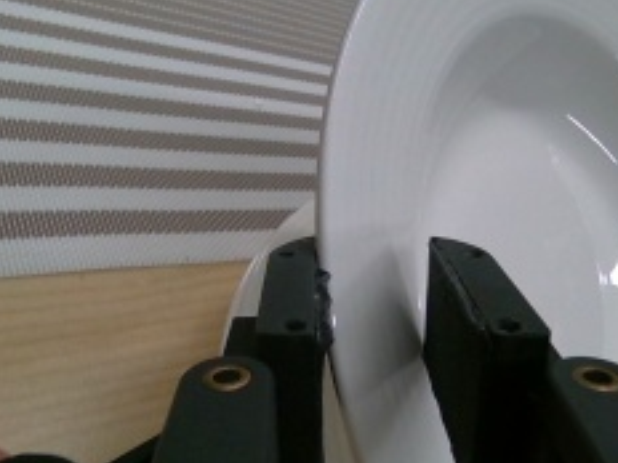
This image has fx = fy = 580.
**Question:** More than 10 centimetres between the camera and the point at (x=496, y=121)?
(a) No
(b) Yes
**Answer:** (b)

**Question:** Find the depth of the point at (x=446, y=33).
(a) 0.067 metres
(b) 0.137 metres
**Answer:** (b)

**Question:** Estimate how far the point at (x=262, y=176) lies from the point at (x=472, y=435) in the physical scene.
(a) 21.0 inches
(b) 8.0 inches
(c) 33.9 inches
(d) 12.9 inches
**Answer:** (b)

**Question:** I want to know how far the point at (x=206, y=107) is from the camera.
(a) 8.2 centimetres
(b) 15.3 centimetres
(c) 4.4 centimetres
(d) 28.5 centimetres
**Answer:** (d)

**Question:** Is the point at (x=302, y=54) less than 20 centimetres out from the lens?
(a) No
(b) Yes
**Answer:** (a)

